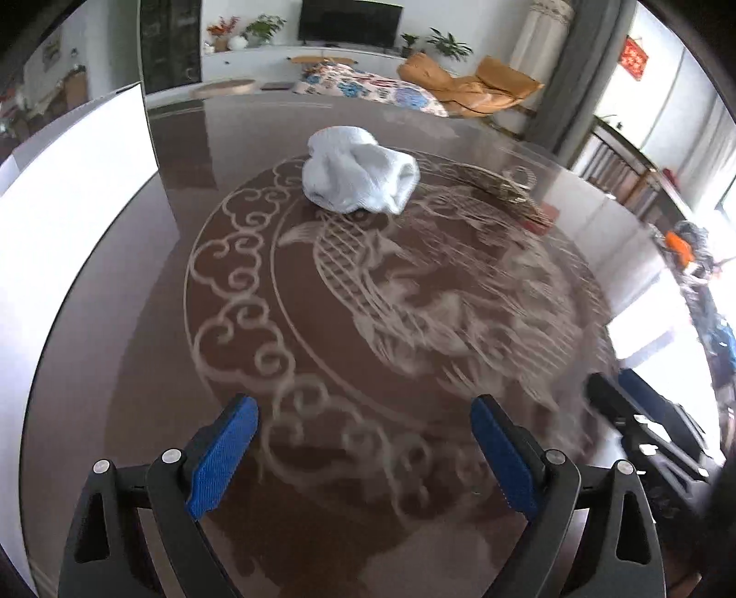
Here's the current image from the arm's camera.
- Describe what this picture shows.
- A two-fingered gripper with blue pads is held over a shiny brown table with a decorative design and a crumpled white cloth on it, with a living room behind.
- Give an estimate of the distance between point (x=408, y=416) and the round brown table seen at (x=138, y=322). Tell me briefly.
- Straight line: 16.1cm.
- Please tell me the depth of point (x=411, y=410) as seen from the camera. Tell me briefly.
- The depth is 13.3cm.
- Tell me the distance from the camera to the round brown table seen at (x=138, y=322). Tell me briefly.
- Somewhere near 13.0cm.
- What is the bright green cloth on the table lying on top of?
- The cloth is white, not green; it lies on the patterned tabletop.
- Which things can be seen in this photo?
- There is a brown patterned table, a crumpled white cloth, a small item near the table's far edge, gripper fingers, a TV, plants, a tan leather chair and curtains.
